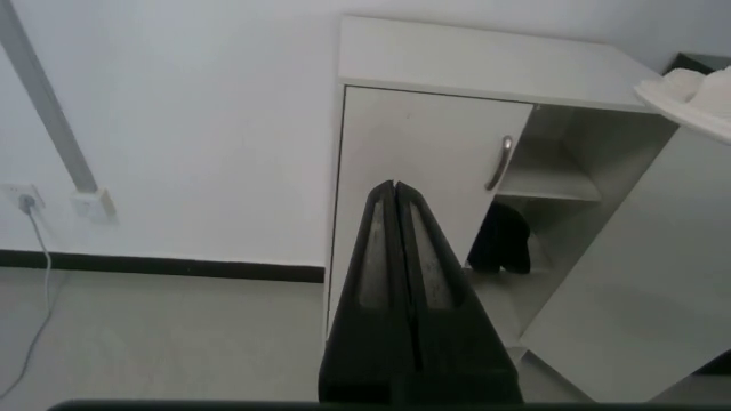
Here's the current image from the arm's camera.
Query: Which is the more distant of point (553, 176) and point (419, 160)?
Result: The more distant is point (553, 176).
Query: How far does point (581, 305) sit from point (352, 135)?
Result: 24.1 in or so.
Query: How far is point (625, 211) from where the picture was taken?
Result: Estimated at 24.9 in.
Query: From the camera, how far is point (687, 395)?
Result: The depth is 42.6 in.
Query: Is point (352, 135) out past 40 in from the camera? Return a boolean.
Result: False
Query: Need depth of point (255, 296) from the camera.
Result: Maybe 43.2 in.
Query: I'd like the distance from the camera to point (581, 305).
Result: Somewhere near 30.2 in.
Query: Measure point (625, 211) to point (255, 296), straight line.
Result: My estimate is 36.4 in.
